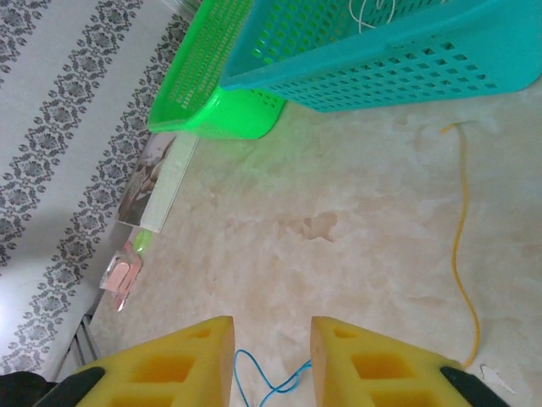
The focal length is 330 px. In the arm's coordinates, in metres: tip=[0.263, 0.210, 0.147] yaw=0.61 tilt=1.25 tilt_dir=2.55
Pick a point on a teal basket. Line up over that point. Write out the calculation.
Teal basket: pixel (311, 57)
Spot straight below the gripper: (467, 384)
Gap right in the picture ≈ 0.009 m, ignoring height (the point only appears left of the landing spot because of the viewpoint)
Gap up in the picture ≈ 0.166 m
Picture right, in the arm's axes = (cos(yaw), sin(yaw)) = (cos(0.61), sin(0.61)) = (0.820, 0.573)
Picture up, in the arm's axes = (-sin(yaw), cos(yaw)) = (-0.573, 0.820)
Move = gap right * picture right + gap up * picture up = 0.009 * (0.820, 0.573) + 0.166 * (-0.573, 0.820) = (-0.088, 0.141) m
Target = tip + move = (0.263, 0.210) + (-0.088, 0.141) = (0.175, 0.351) m
Distance to move = sqrt((-0.088)^2 + 0.141^2) = 0.166 m
Lined up to begin with (within 0.02 m)? 0.166 >= 0.02, so no
